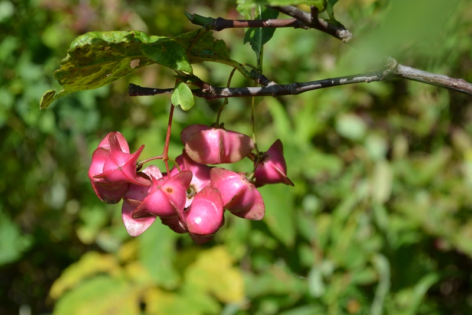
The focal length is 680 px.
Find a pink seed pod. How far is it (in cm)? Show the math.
Location: (215, 144)
Edge pixels: (182, 140), (253, 148)
Size in the image = √((253 − 182)² + (148 − 140)²) = 71 px
Actual size ≈ 1.6 cm
Depth = focal length × actual size / size in the image = 680 × 1.6 / 71 = 15.3 cm
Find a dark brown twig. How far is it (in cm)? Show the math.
Location: (317, 23)
Edge pixels: (271, 6), (353, 39)
Size in the image = √((353 − 271)² + (39 − 6)²) = 88 px
Actual size ≈ 1.8 cm
Depth = focal length × actual size / size in the image = 680 × 1.8 / 88 = 13.9 cm
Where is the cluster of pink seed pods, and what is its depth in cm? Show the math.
Location: (186, 183)
Edge pixels: (92, 186), (287, 177)
Size in the image = √((287 − 92)² + (186 − 177)²) = 195 px
Actual size ≈ 4.3 cm
Depth = focal length × actual size / size in the image = 680 × 4.3 / 195 = 15.0 cm
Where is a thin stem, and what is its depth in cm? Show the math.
Location: (242, 23)
Edge pixels: (189, 19), (303, 25)
Size in the image = √((303 − 189)² + (25 − 19)²) = 114 px
Actual size ≈ 2.3 cm
Depth = focal length × actual size / size in the image = 680 × 2.3 / 114 = 13.7 cm
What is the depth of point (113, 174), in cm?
14.3
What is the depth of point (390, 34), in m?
0.08
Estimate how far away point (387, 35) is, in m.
0.08
